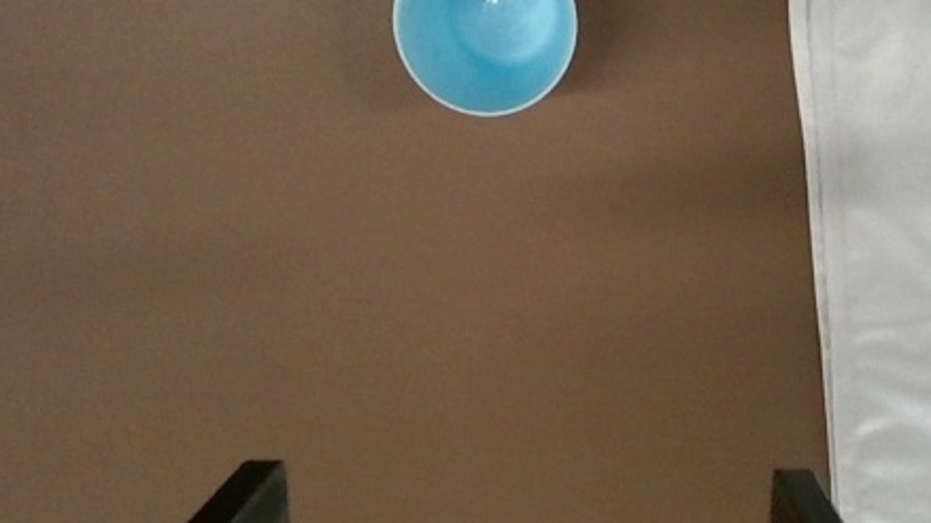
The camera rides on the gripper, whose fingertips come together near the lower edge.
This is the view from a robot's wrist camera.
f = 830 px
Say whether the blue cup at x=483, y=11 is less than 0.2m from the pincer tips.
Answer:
Nope.
